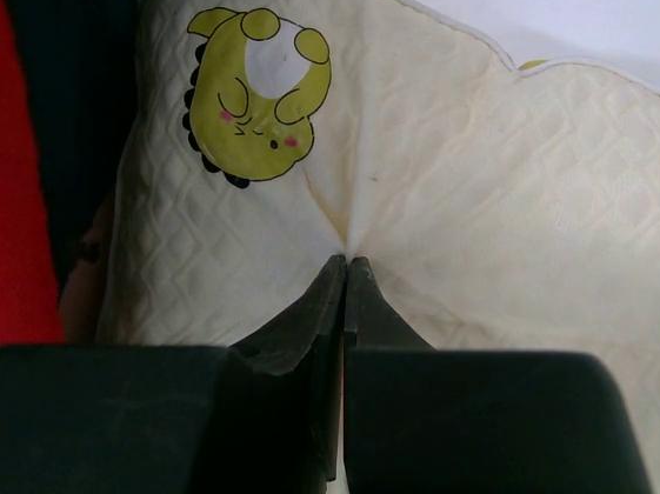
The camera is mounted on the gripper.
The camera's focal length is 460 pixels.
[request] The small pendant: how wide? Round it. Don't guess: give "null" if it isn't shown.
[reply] null
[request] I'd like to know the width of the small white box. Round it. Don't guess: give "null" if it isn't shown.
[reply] null
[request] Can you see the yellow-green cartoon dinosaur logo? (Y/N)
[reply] Y
